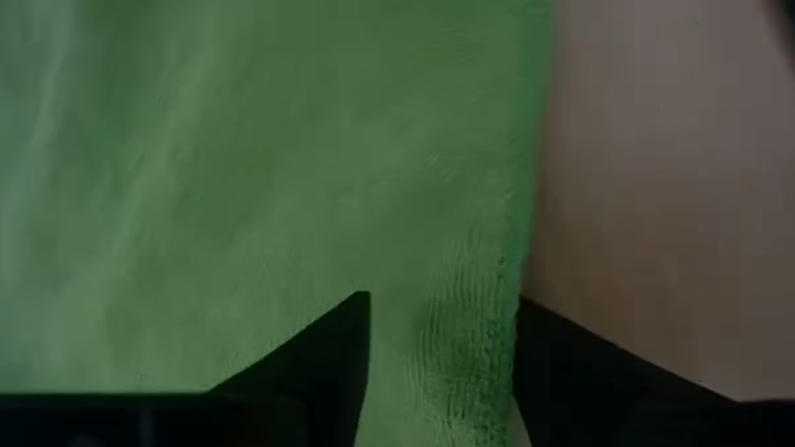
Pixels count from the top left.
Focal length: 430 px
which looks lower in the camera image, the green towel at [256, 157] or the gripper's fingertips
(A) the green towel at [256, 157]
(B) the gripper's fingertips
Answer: (B) the gripper's fingertips
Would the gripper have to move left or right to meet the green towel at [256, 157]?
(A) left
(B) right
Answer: (A) left
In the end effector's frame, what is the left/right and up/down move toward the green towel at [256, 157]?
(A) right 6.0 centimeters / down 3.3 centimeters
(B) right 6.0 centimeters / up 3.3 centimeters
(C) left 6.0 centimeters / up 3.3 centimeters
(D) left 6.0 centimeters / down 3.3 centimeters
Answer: (C) left 6.0 centimeters / up 3.3 centimeters
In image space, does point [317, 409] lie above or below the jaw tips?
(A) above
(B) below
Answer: (B) below
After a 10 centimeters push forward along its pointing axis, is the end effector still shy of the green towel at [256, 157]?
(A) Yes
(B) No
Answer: (B) No
